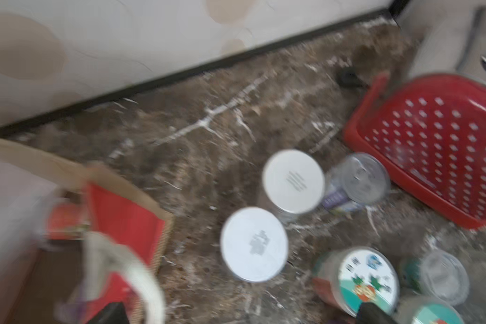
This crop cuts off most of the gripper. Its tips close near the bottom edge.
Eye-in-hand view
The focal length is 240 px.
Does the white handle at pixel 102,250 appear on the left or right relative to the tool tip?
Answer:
Left.
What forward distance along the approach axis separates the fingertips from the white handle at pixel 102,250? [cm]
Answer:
5.1 cm.
